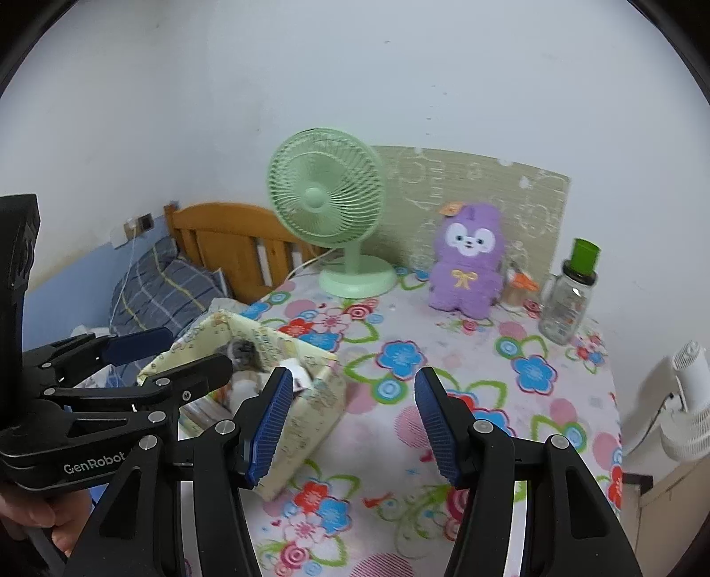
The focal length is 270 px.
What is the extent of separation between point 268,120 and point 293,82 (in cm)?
13.7

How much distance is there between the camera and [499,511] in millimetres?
45

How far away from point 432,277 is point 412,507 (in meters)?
0.39

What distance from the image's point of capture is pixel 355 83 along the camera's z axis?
0.46 metres

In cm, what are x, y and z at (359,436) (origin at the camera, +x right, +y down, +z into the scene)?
(0.8, 15.6, 29.4)

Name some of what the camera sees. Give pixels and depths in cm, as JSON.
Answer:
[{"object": "bottle", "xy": [573, 292], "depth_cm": 34.4}, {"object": "flowered cloth", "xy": [443, 364], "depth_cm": 38.5}]

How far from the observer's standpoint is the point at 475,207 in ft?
1.56

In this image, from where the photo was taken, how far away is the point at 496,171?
1.423ft

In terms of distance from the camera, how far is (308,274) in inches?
24.94

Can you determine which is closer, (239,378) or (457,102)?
(239,378)

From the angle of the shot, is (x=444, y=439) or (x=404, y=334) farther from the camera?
(x=404, y=334)

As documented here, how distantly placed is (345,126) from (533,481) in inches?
26.30

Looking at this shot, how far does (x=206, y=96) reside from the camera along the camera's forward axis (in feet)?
2.15

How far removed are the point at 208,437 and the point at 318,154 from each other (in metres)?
0.40

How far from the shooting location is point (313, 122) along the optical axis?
56.1 cm

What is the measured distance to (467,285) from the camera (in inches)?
17.77

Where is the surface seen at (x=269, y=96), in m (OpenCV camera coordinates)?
(-0.230, -0.571, 0.564)

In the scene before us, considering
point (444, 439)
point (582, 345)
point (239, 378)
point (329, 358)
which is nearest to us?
point (444, 439)
